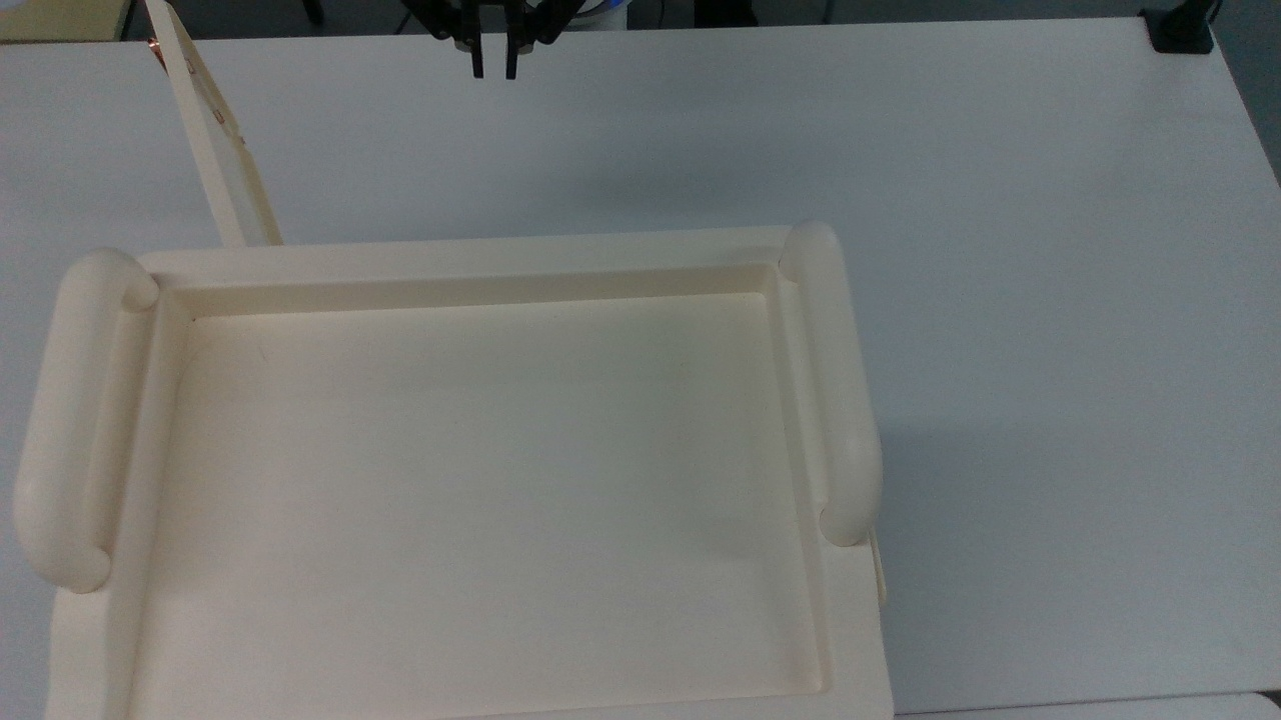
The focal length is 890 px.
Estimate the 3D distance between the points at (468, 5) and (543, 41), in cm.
6.2
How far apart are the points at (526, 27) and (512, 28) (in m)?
0.013
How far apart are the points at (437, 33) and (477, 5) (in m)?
0.044
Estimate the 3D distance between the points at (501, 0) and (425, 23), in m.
0.058
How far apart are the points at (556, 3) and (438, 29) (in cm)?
8.6
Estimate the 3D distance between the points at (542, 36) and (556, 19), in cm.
1.9
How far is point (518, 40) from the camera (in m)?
0.643
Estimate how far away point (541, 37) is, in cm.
64.0
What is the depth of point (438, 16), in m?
0.620
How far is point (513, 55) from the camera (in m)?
0.660
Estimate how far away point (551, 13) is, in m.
0.622
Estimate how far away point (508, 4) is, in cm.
60.5
